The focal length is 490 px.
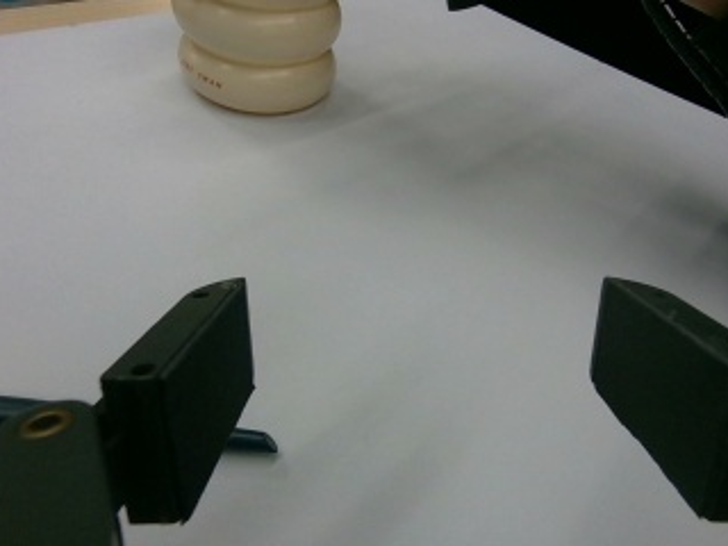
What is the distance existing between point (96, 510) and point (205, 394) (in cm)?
3.0

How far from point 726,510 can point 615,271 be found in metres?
0.22

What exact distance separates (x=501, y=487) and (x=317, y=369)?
0.270 ft

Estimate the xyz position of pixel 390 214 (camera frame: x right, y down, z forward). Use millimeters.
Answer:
(15, -32, 272)

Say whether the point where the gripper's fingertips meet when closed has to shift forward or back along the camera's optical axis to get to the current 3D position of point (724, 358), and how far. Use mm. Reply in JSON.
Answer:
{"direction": "back", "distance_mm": 43}

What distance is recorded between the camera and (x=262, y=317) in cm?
21.3

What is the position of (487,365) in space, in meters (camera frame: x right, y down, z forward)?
(0.054, 0.040, 0.213)

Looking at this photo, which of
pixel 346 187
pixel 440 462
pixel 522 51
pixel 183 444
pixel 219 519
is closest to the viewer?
pixel 183 444

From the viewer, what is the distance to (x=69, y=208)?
241 mm

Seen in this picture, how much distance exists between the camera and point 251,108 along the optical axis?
0.31 m

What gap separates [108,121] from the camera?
0.29 m

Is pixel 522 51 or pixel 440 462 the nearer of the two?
pixel 440 462

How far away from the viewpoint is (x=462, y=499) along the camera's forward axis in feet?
0.56

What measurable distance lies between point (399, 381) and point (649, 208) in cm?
22.5

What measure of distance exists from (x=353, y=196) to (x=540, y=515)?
0.18 meters

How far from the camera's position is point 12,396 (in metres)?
0.17

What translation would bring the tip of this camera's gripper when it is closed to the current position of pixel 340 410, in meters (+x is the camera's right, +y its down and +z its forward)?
(-0.024, 0.046, 0.077)

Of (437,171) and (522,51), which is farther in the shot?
(522,51)

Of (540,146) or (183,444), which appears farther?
(540,146)

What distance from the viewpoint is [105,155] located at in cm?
27.2

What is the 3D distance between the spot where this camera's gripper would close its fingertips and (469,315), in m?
0.12

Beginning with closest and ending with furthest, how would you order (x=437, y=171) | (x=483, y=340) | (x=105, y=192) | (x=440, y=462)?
(x=440, y=462)
(x=483, y=340)
(x=105, y=192)
(x=437, y=171)

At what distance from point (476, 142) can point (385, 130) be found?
0.210 feet

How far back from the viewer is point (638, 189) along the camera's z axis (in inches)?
12.91

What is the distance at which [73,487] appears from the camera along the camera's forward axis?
5.3 cm

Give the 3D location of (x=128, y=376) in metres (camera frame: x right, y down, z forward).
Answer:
(-0.032, 0.014, 0.067)

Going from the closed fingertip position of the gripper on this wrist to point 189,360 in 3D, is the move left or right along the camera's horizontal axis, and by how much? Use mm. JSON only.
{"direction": "left", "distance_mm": 41}
